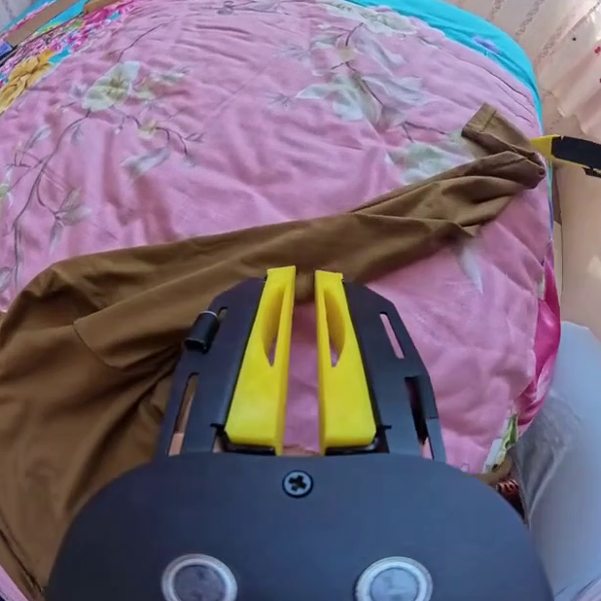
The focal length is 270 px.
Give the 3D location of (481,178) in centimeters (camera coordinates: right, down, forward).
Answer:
(16.8, -10.9, 20.2)

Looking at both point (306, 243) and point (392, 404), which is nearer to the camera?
point (392, 404)

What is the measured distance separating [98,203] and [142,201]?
0.046 meters

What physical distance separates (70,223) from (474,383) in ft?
1.168

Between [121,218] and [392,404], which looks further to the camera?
[121,218]

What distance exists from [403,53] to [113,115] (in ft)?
1.196

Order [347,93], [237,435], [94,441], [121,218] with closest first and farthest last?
[237,435], [94,441], [121,218], [347,93]

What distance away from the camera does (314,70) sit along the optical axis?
23.8cm

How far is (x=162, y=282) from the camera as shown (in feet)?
0.588

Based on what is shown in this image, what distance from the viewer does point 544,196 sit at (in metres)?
0.225

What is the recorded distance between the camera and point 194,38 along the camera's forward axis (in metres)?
0.240

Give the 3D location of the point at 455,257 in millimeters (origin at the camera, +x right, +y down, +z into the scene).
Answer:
(123, -32, 194)

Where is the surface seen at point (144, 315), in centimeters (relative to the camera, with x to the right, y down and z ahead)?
(-10.2, 1.2, 16.3)

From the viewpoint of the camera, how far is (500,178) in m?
0.210

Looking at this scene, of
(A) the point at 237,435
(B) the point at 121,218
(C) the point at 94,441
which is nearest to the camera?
(A) the point at 237,435

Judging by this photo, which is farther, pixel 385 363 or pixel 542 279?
pixel 542 279

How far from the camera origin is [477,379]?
17.7 cm

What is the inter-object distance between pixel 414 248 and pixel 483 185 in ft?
0.365

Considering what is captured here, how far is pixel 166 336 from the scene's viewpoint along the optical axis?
0.166 meters

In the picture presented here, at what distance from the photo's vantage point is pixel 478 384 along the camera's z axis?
17.7 cm

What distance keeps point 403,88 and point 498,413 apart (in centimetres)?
34.2

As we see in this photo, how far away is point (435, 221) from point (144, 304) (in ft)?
0.708

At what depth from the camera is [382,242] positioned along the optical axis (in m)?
0.188
